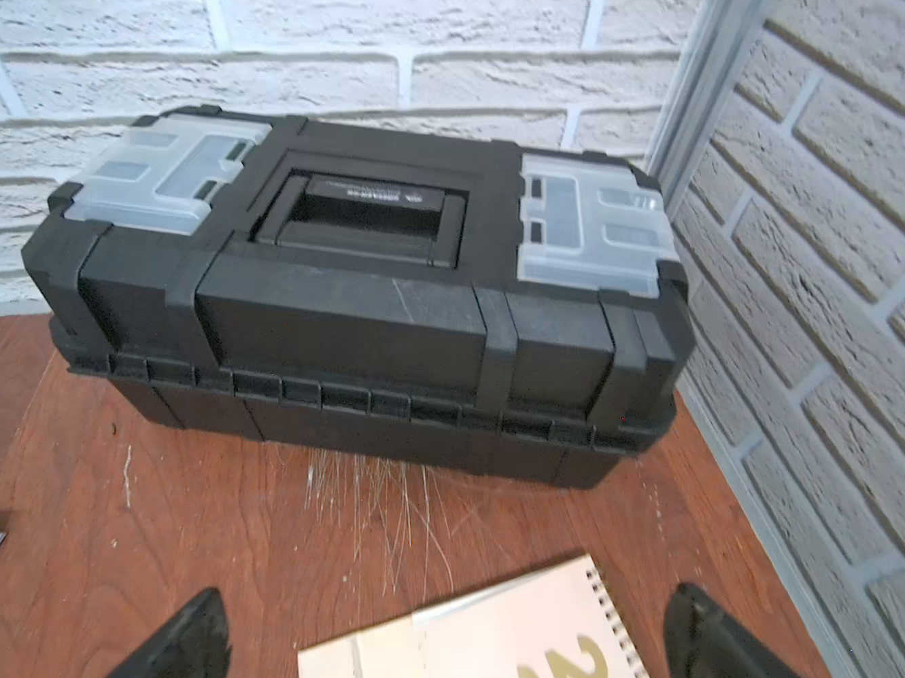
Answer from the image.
Input: Along the approach axis only, how far from the fingertips to the black toolbox @ (357,289) in metres?
Output: Around 0.177 metres.
Input: Estimate the sideways and vertical offset of the black toolbox @ (357,289) from the gripper's line of sight. [metres]
Output: 0.054 metres to the left; 0.004 metres up.
